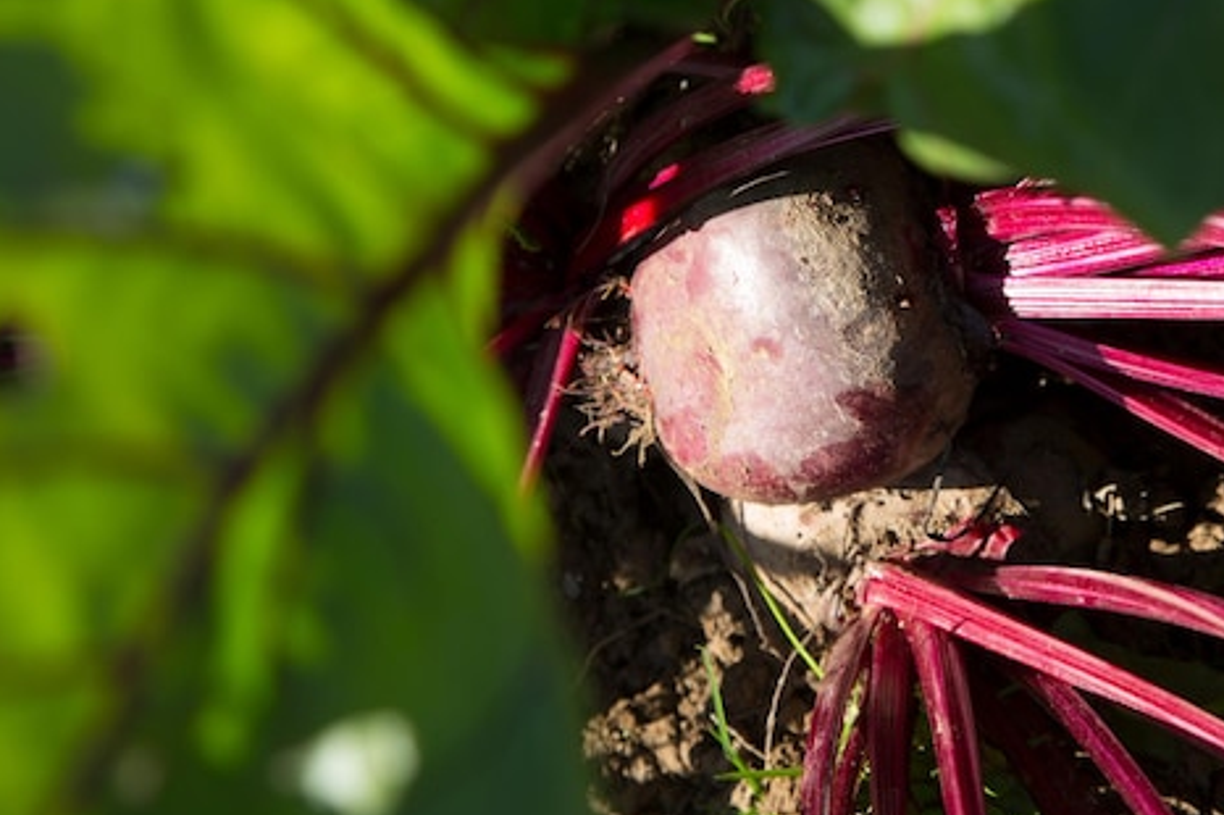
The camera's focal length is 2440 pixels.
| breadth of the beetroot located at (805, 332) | 7.9cm |
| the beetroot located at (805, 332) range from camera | 53.8cm |
